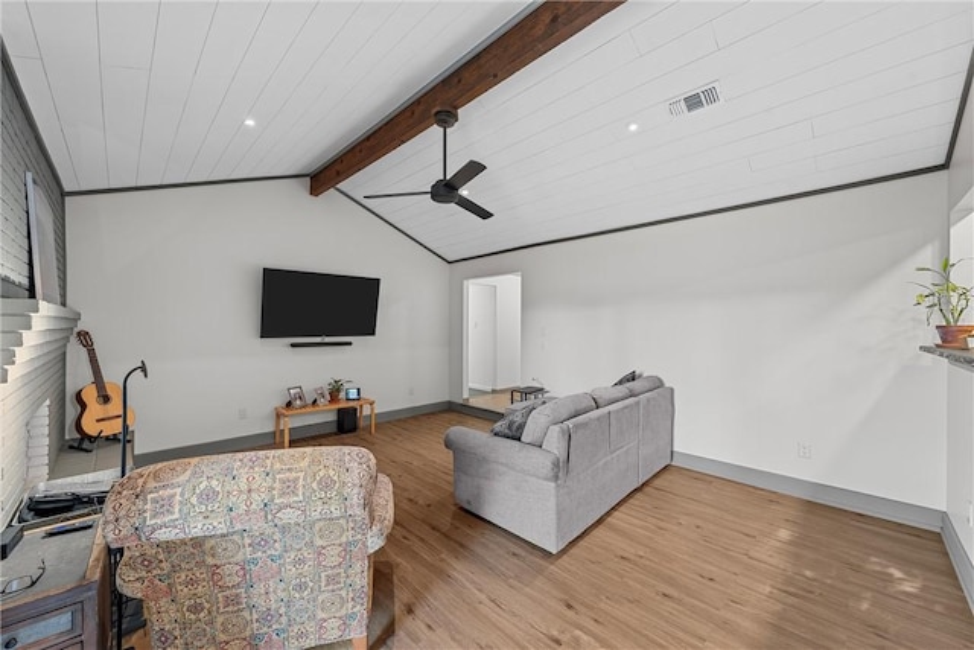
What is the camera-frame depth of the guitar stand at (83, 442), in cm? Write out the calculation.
Edges: (66, 448), (99, 435)
Physical span across the view ≈ 30.5 cm
Span in pixels = sqrt((99 - 66)^2 + (448 - 435)^2) = 35 px
Focal length ≈ 420 px
Distance = focal length * physical span / span in pixels = 420 * 30.5 / 35 = 366.0 cm
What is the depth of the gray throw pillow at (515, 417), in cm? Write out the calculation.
Edges: (541, 398), (512, 440)
Physical span across the view ≈ 36.3 cm
Span in pixels = sqrt((541 - 512)^2 + (440 - 398)^2) = 51 px
Distance = focal length * physical span / span in pixels = 420 * 36.3 / 51 = 298.9 cm
